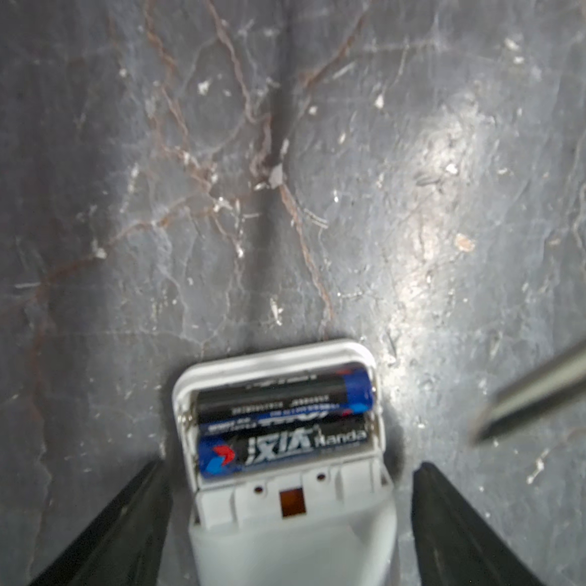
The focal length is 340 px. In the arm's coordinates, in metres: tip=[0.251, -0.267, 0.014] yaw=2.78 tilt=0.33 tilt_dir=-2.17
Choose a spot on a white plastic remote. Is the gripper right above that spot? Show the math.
White plastic remote: at (290, 554)
Going straight down, the gripper lands at: (285, 487)
Gap right in the picture: about 0.000 m
Gap up in the picture: about -0.008 m
Picture right, in the arm's axes = (cos(yaw), sin(yaw)) = (cos(2.78), sin(2.78)) = (-0.935, 0.354)
Picture up, in the arm's axes = (-sin(yaw), cos(yaw)) = (-0.354, -0.935)
Move = gap right * picture right + gap up * picture up = 0.000 * (-0.935, 0.354) + (-0.008) * (-0.354, -0.935) = (0.003, 0.007) m
Target = tip + move = (0.251, -0.267) + (0.003, 0.007) = (0.254, -0.260) m
Length of the move = sqrt(0.003^2 + 0.007^2) = 0.008 m
Lined up (within 0.02 m)? 0.008 < 0.02, so yes
